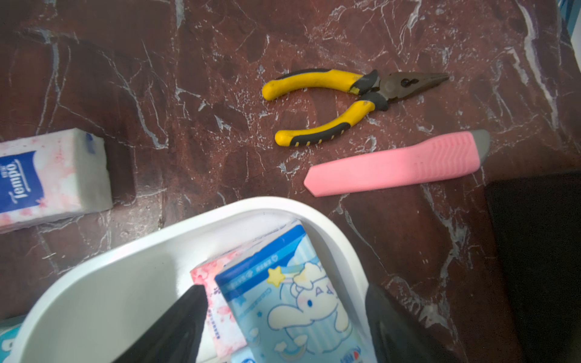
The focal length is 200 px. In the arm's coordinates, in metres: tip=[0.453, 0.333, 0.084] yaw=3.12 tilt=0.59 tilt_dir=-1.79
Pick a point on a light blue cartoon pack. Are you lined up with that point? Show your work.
Light blue cartoon pack: at (292, 295)
Spot straight below the gripper: (284, 288)
Offset right in the image ≈ 0.004 m
Offset up in the image ≈ -0.004 m
Image right, in the arm's axes = (cos(yaw), sin(yaw)) = (cos(3.12), sin(3.12)) = (-1.000, 0.022)
Image up, in the arm's axes = (-sin(yaw), cos(yaw)) = (-0.022, -1.000)
Move = offset right × image right + offset up × image up = 0.004 × (-1.000, 0.022) + (-0.004) × (-0.022, -1.000) = (-0.004, 0.004) m
Goal = tip + move = (0.453, 0.333) + (-0.004, 0.004) = (0.449, 0.337) m
Length of the move = √((-0.004)² + 0.004²) = 0.006 m
Lined up (within 0.02 m)? 0.006 < 0.02, so yes
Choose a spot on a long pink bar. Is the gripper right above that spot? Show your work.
Long pink bar: at (396, 164)
Spot straight below the gripper: (284, 288)
Offset right in the image ≈ 0.095 m
Offset up in the image ≈ 0.070 m
Image right, in the arm's axes = (cos(yaw), sin(yaw)) = (cos(3.12), sin(3.12)) = (-1.000, 0.022)
Image up, in the arm's axes = (-sin(yaw), cos(yaw)) = (-0.022, -1.000)
Move = offset right × image right + offset up × image up = 0.095 × (-1.000, 0.022) + 0.070 × (-0.022, -1.000) = (-0.097, -0.068) m
Goal = tip + move = (0.453, 0.333) + (-0.097, -0.068) = (0.356, 0.265) m
Length of the move = √((-0.097)² + (-0.068)²) = 0.118 m
Lined up (within 0.02 m)? 0.118 ≥ 0.02, so no
